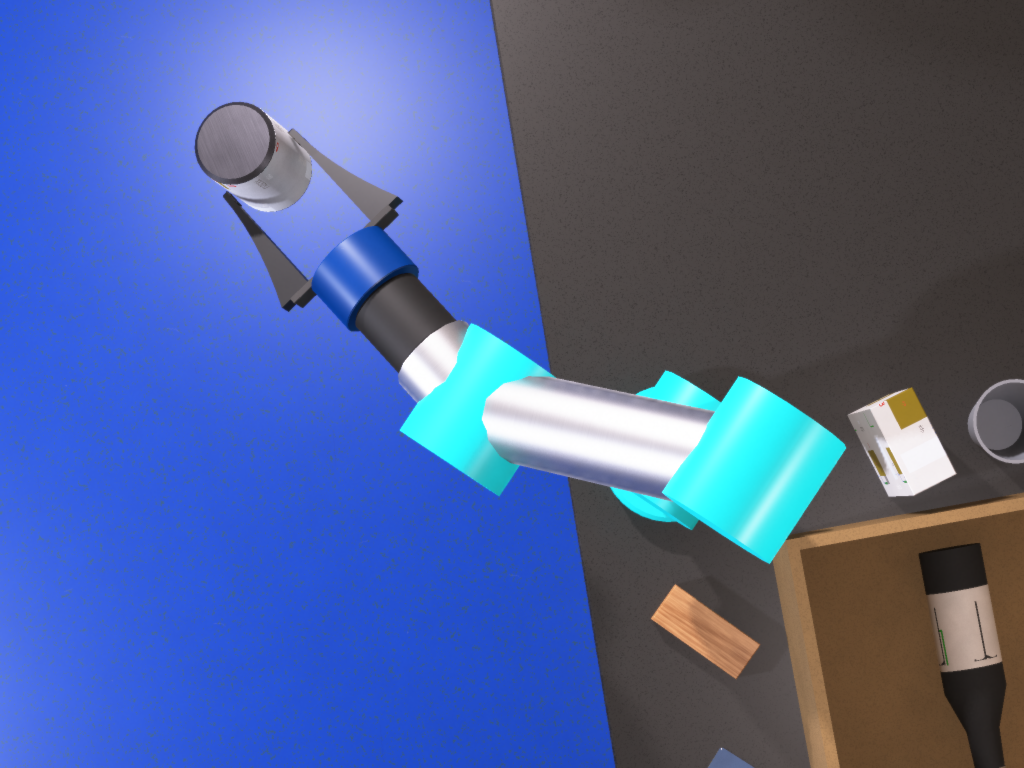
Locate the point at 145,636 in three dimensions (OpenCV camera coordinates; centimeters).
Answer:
(-47.6, 32.8, 369.8)

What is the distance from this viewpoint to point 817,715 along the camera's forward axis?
2606mm

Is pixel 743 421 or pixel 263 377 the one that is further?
pixel 263 377

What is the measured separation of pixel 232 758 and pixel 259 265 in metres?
0.642

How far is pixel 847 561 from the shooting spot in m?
2.774

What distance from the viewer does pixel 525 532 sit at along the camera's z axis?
12.157 feet

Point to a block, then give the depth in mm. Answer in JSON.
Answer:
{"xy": [705, 631], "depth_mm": 2753}

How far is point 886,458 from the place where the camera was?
2664 millimetres

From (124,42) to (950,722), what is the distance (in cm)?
155.2

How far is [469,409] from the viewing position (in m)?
2.372

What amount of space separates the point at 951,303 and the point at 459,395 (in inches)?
24.94

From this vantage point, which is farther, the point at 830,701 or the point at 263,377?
the point at 263,377

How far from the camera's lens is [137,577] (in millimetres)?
3702

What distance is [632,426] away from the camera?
2.273 metres

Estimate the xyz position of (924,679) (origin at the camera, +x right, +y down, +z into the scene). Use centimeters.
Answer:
(40.1, 28.8, 276.9)

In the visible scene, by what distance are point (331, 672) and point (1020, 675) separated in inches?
46.58

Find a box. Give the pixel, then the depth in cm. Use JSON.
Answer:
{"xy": [902, 444], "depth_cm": 260.8}

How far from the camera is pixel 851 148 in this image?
279.5 cm

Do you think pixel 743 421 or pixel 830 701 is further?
pixel 830 701
